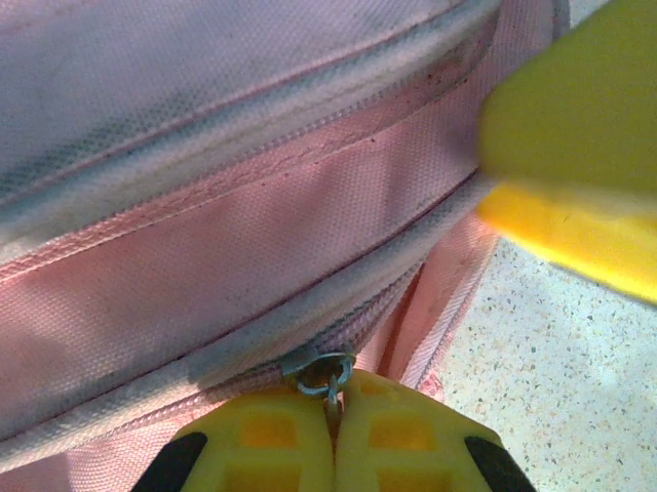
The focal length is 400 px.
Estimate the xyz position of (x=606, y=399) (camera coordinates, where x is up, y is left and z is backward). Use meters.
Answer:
(-0.098, -0.177, -0.252)

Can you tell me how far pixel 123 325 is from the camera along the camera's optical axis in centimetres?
7.9

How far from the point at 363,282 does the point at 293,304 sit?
0.01 metres

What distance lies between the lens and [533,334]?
0.24 meters

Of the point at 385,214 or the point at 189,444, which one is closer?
the point at 189,444

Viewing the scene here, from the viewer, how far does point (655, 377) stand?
0.878ft

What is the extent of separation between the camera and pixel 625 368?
0.851 feet

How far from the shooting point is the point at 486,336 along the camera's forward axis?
0.740 ft

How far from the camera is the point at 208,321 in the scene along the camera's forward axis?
7.9 centimetres

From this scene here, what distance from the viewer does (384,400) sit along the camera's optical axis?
7.4 cm

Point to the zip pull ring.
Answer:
(325, 371)

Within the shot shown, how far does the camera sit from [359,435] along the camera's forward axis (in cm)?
6.2

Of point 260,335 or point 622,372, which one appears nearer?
point 260,335

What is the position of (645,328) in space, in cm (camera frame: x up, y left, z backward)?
(-5.6, -21.5, -26.8)

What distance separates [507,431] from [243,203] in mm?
220

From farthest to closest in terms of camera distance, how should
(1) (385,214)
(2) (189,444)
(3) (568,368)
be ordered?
1. (3) (568,368)
2. (1) (385,214)
3. (2) (189,444)
